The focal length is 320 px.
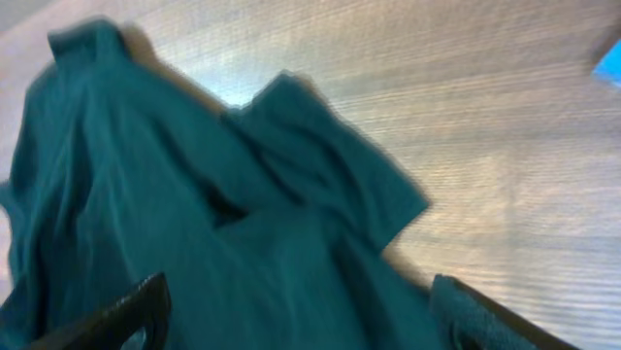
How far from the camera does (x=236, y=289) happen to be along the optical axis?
0.238 m

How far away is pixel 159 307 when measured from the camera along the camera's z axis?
3.41 inches

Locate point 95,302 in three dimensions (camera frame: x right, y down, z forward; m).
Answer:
(-0.209, 0.127, 0.308)

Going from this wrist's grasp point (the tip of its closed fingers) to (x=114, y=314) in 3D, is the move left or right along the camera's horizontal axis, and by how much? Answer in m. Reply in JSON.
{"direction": "left", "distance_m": 0.041}

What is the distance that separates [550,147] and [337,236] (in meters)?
0.132

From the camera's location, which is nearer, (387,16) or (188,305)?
(387,16)

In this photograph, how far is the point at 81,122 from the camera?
332mm

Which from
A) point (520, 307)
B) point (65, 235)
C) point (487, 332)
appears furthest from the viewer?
point (65, 235)

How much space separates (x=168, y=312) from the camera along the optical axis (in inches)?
3.67

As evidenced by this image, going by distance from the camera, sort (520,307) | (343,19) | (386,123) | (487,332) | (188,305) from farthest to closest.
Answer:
(188,305)
(343,19)
(386,123)
(520,307)
(487,332)

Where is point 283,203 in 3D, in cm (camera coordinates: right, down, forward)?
(-1.7, 2.2, 23.1)

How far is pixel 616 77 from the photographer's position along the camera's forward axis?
0.157 meters

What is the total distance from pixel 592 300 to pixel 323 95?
0.631ft

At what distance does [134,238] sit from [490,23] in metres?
0.322

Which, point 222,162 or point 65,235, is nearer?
point 222,162

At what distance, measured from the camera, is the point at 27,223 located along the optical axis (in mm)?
368

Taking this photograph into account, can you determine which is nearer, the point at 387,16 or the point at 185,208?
the point at 387,16

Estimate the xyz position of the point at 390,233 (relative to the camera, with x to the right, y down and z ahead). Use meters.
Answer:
(0.052, 0.037, 0.198)

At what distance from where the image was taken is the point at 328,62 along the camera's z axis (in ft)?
0.764

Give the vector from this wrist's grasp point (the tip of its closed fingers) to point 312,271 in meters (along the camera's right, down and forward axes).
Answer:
(0.004, 0.032, 0.122)

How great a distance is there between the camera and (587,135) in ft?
0.527

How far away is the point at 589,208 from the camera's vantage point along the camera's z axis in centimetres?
15.7

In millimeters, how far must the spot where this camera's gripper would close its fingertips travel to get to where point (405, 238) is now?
119

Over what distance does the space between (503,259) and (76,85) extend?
0.428 metres

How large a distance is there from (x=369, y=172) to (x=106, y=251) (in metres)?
0.268

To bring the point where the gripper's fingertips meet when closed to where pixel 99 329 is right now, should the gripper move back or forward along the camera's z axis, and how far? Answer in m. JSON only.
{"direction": "back", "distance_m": 0.033}

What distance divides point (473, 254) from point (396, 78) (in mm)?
119
